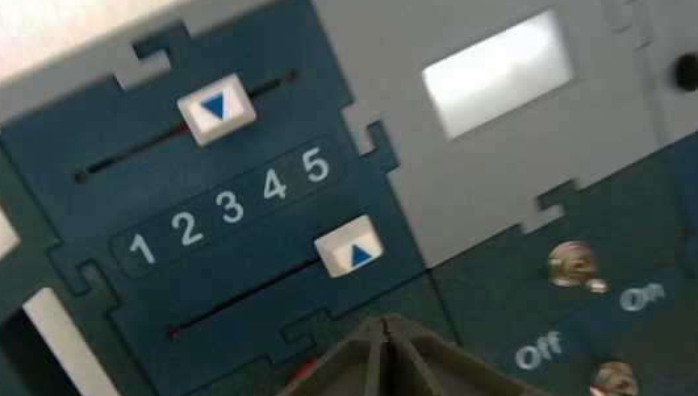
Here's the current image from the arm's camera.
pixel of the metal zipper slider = not in view
